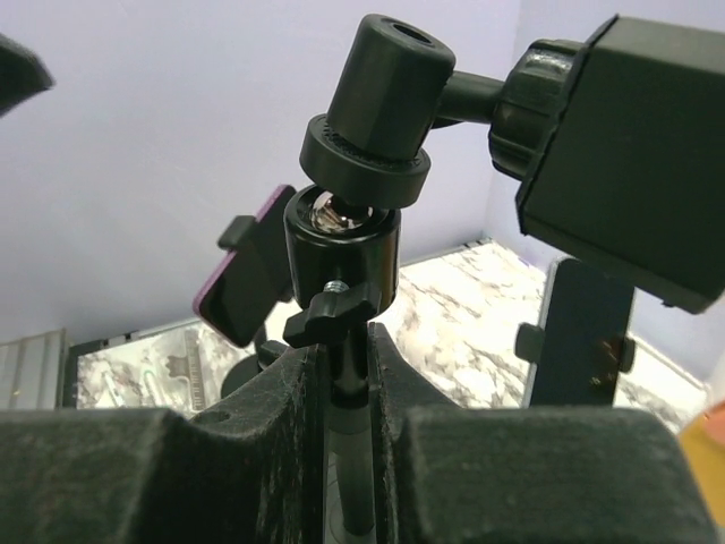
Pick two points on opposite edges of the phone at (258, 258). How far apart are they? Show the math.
Actual size ≈ 14.7 cm
Edge pixels: (224, 337), (290, 186)
Size in the image = √((290 − 224)² + (337 − 186)²) = 165 px
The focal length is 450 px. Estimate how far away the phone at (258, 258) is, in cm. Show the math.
Distance from the camera = focal length × actual size / size in the image = 450 × 14.7 / 165 = 40.1 cm
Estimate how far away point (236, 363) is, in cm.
58.5
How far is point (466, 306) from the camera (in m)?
0.689
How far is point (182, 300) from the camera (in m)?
0.681
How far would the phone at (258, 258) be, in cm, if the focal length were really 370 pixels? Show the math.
Distance from the camera = focal length × actual size / size in the image = 370 × 14.7 / 165 = 33.0 cm
